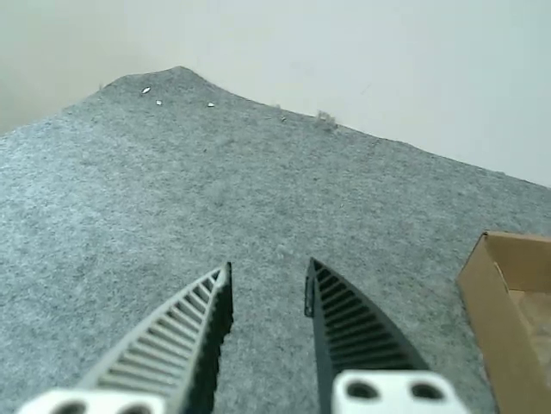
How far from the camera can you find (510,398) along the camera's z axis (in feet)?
0.65

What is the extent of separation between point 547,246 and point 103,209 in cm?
30.6

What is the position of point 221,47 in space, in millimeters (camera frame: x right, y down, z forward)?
(-62, -191, 459)

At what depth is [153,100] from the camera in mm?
413

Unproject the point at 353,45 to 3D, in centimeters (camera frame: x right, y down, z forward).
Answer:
(8.3, -17.3, 41.1)

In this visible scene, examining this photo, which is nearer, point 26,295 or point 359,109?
point 26,295

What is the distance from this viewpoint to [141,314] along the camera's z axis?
235mm

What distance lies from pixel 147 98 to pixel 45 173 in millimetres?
139

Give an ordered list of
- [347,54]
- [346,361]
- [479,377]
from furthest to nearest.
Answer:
[347,54]
[479,377]
[346,361]

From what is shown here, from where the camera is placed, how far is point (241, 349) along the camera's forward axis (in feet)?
0.73

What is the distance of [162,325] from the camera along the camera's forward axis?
9.5cm

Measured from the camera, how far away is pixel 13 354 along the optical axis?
0.21m

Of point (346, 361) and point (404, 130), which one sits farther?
point (404, 130)

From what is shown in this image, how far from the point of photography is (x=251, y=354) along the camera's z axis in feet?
0.72

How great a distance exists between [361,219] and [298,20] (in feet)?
0.78

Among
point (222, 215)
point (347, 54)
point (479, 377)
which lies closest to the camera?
point (479, 377)

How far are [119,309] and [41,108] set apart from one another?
20.12 inches

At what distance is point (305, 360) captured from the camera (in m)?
0.22

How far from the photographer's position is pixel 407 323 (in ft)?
0.79

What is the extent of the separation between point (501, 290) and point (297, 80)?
1.046 feet

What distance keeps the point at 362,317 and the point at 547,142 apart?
41.9 centimetres

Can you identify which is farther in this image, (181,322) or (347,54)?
(347,54)

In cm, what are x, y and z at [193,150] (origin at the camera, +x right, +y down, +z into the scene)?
(-7.4, -5.4, 35.4)
